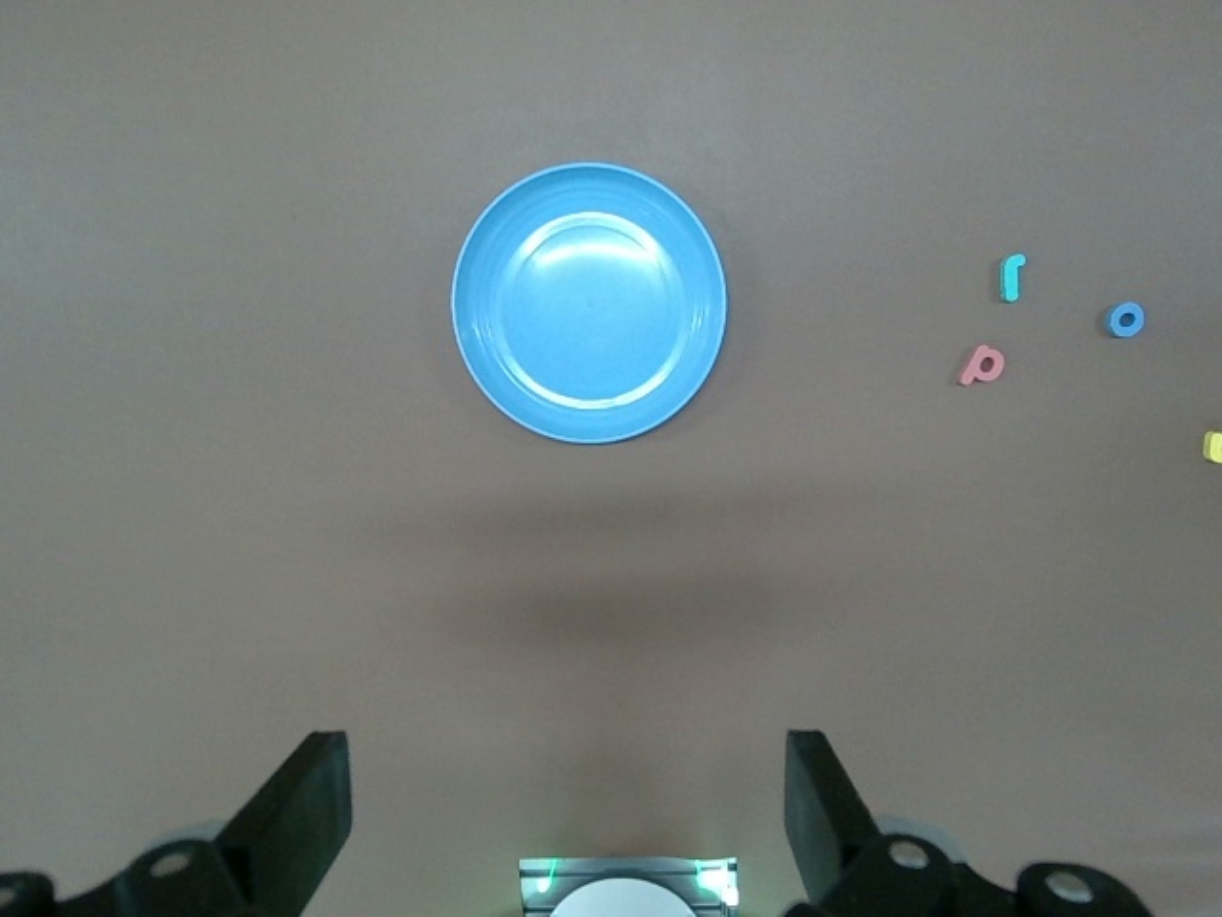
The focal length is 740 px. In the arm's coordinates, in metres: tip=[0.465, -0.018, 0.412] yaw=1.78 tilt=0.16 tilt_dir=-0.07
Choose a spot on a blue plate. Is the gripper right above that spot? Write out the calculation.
Blue plate: pixel (587, 276)
Spot straight below the gripper: (626, 420)
Gap right in the picture: about -0.028 m
Gap up in the picture: about 0.106 m
Picture right, in the arm's axes = (cos(yaw), sin(yaw)) = (cos(1.78), sin(1.78)) = (-0.208, 0.978)
Picture up, in the arm's axes = (-sin(yaw), cos(yaw)) = (-0.978, -0.208)
Move = gap right * picture right + gap up * picture up = -0.028 * (-0.208, 0.978) + 0.106 * (-0.978, -0.208) = (-0.098, -0.049) m
Goal = tip + move = (0.465, -0.018) + (-0.098, -0.049) = (0.367, -0.067) m
Distance to move = sqrt((-0.098)^2 + (-0.049)^2) = 0.110 m
Lined up (within 0.02 m)? 0.110 >= 0.02, so no
